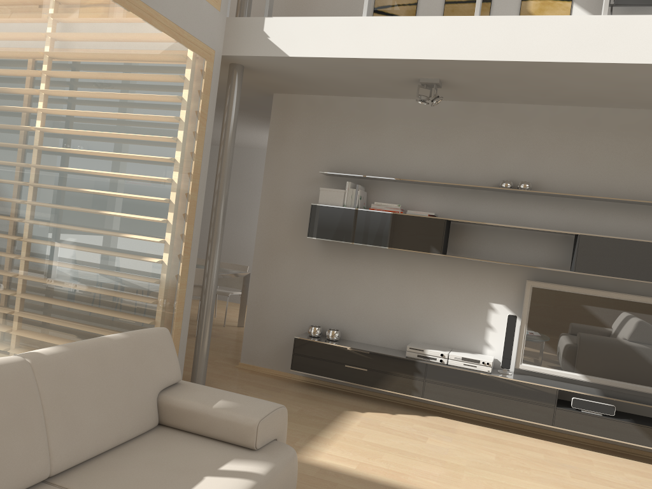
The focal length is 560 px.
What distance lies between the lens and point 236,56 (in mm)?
4424

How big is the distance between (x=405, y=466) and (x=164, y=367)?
1.78 metres

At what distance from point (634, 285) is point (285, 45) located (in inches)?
130

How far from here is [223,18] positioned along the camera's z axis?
4398mm

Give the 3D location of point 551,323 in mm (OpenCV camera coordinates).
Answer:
(1819, 641, 4562)

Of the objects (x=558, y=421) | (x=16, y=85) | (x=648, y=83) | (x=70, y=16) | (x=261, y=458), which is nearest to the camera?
(x=261, y=458)

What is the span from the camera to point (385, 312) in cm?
509

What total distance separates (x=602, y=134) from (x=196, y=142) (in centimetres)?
322

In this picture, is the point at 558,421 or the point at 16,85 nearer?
the point at 16,85

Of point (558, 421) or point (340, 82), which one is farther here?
point (340, 82)

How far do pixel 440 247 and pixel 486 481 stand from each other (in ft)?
6.04

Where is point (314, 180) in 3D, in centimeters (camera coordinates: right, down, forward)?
(-11, -61, 535)

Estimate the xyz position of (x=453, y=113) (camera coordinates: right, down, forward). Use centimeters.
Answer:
(111, -115, 494)

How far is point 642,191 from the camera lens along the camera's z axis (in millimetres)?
4446

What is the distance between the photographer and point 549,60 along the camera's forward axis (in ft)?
12.0

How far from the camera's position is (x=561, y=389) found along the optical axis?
181 inches

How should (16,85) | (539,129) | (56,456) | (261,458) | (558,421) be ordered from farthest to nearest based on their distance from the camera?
(539,129) > (558,421) > (16,85) > (261,458) > (56,456)

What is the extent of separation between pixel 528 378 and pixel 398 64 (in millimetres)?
2665

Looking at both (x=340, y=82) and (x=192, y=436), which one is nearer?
(x=192, y=436)

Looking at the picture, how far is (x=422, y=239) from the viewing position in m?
4.70

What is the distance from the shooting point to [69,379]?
7.07 feet

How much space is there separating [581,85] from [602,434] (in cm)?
259

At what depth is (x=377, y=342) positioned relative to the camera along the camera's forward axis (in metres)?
5.11
